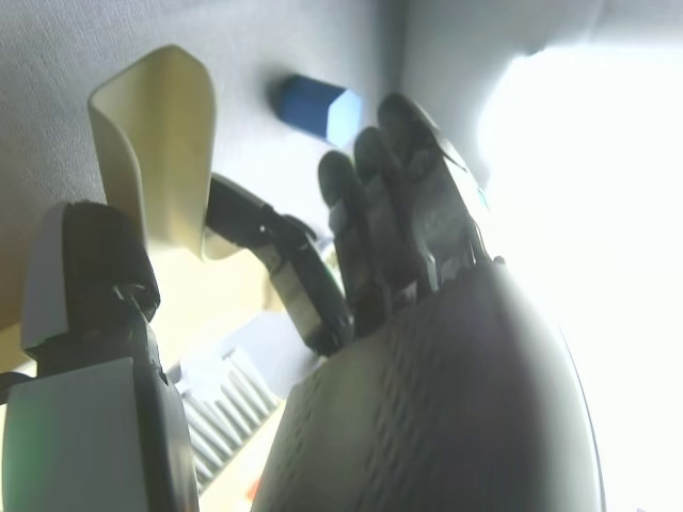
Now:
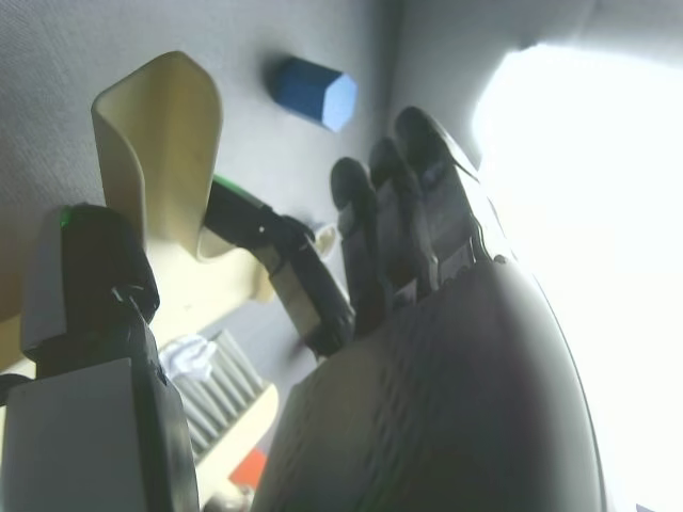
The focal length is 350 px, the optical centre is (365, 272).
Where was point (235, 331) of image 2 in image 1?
[248, 348]
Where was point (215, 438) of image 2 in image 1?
[229, 457]
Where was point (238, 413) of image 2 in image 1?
[252, 430]
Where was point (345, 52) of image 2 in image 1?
[348, 68]
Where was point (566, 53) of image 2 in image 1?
[574, 56]
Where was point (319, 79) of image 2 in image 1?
[323, 96]
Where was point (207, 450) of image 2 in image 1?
[221, 468]
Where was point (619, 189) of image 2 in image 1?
[637, 192]
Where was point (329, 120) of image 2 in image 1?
[333, 136]
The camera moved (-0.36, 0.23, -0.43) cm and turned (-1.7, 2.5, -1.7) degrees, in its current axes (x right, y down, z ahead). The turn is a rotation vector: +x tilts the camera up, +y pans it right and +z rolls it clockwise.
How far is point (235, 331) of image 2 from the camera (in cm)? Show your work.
Match in image 1: (248, 348)
Lens distortion: small
With the camera's turn undone = (248, 348) rotated by (1.7, -2.5, 1.7) degrees = (229, 335)
Shift in x = 229 - 235 = -6 px, too small to triangulate
Depth by eye ~ 28.1 cm
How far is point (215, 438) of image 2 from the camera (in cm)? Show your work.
Match in image 1: (229, 457)
Lens distortion: small
With the camera's turn undone = (229, 457) rotated by (1.7, -2.5, 1.7) degrees = (208, 443)
Shift in x = 208 - 215 = -7 px, too small to triangulate
Depth by eye ~ 26.6 cm
